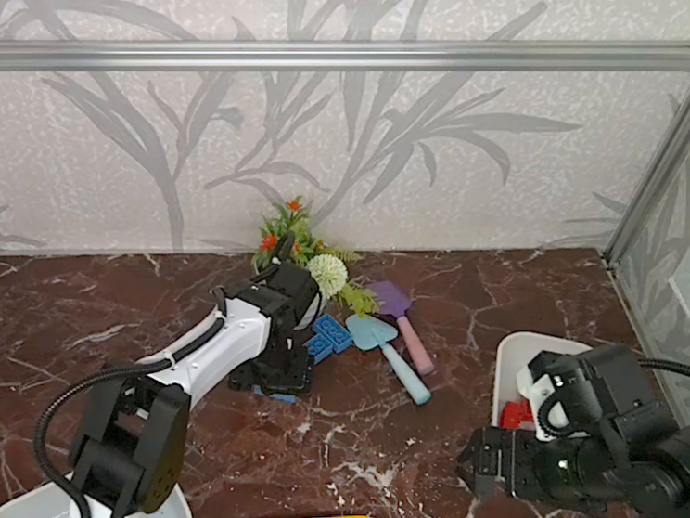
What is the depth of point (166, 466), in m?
0.621
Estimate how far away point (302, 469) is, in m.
0.965
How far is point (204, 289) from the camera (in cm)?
118.9
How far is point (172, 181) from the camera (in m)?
1.152
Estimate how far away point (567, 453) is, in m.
0.599
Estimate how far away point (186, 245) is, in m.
1.265
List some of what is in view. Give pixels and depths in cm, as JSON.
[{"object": "teal toy shovel", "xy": [367, 333], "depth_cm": 109.0}, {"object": "purple pink toy shovel", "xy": [393, 299], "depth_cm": 116.2}]
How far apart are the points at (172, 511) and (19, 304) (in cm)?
48.0
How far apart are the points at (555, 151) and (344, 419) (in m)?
0.562
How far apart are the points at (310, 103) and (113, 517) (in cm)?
69.3
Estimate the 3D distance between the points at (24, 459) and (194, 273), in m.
0.427
